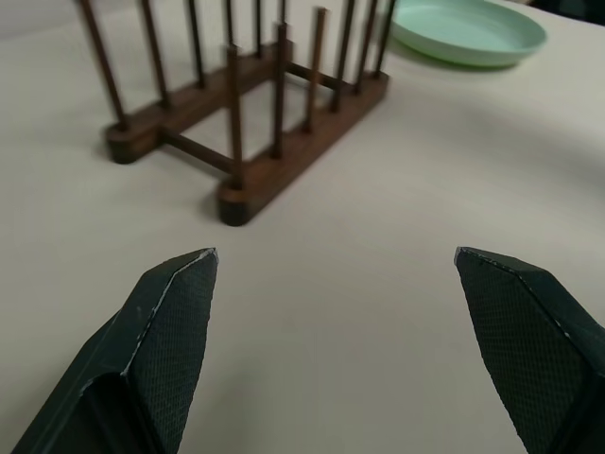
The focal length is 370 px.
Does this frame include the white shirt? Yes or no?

no

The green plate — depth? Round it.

Looks like 0.45 m.

